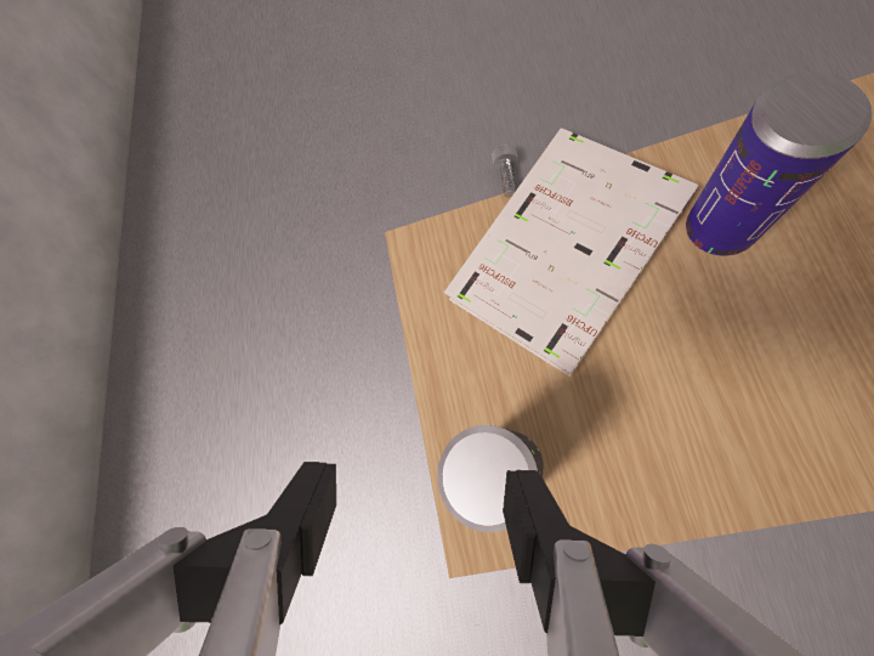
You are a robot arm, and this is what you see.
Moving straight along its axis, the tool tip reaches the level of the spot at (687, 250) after 10.2 in.
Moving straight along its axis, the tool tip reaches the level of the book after 10.5 in.
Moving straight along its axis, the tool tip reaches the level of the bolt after 12.7 in.
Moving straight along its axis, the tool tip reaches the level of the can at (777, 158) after 5.9 in.
